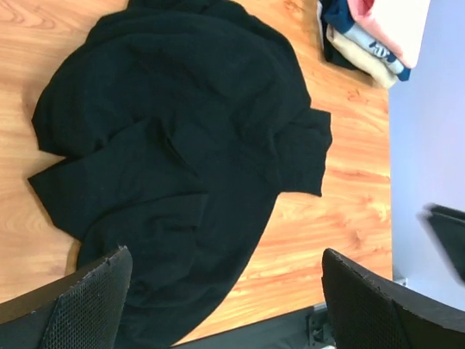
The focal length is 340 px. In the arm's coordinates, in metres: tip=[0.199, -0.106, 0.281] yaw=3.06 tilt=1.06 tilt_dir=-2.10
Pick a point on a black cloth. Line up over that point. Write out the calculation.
Black cloth: pixel (182, 122)
Where the gripper would land: (72, 236)
Offset right in the picture ≈ 0.134 m
Offset up in the picture ≈ 0.151 m
Picture right, in the arm's axes = (cos(yaw), sin(yaw)) = (cos(3.06), sin(3.06)) = (-0.997, 0.082)
Picture up, in the arm's axes = (-sin(yaw), cos(yaw)) = (-0.082, -0.997)
Move = offset right × picture right + offset up × picture up = 0.134 × (-0.997, 0.082) + 0.151 × (-0.082, -0.997) = (-0.146, -0.140) m
Target = tip + move = (0.199, -0.106) + (-0.146, -0.140) = (0.053, -0.246) m
Distance to move = √((-0.146)² + (-0.140)²) = 0.202 m
Lined up already (within 0.02 m)? 0.202 ≥ 0.02, so no
